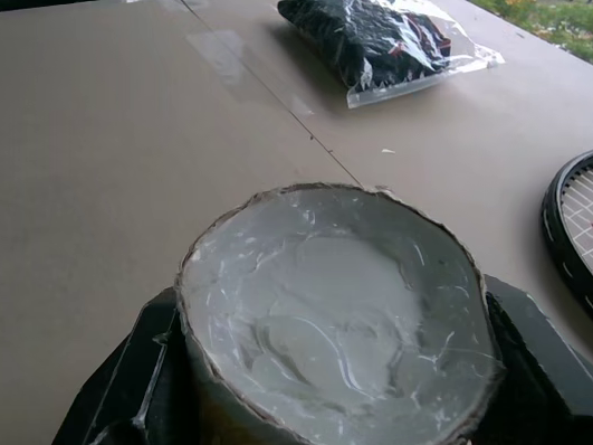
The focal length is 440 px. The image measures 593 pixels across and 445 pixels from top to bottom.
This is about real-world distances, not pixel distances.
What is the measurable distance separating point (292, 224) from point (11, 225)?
10.90 inches

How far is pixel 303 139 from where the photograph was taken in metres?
0.373

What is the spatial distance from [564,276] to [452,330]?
0.255m

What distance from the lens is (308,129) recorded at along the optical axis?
1.255 feet

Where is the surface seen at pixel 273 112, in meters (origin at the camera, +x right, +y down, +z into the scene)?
(-0.021, -0.098, 0.397)

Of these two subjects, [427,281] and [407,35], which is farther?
[407,35]

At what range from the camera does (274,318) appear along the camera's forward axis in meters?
0.072

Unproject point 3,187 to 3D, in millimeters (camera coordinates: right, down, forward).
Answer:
(-211, -25, 310)

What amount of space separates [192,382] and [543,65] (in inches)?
21.48

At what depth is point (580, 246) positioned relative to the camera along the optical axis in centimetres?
29.9

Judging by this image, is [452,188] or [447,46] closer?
[452,188]

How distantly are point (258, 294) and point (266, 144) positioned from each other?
0.981ft

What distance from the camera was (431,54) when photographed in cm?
41.8

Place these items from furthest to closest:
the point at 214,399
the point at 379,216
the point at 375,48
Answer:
1. the point at 375,48
2. the point at 379,216
3. the point at 214,399

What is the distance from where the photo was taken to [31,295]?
253 mm

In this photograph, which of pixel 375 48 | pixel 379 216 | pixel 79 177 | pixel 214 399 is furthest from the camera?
pixel 375 48

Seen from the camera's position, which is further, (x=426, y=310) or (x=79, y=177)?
(x=79, y=177)

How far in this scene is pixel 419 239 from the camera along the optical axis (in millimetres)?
83

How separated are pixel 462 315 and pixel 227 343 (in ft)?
0.126

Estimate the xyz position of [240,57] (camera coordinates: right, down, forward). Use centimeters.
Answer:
(-5.8, -17.1, 46.2)

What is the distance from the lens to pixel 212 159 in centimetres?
34.5

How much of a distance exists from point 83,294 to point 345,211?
222 millimetres

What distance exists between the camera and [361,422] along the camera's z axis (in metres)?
0.061
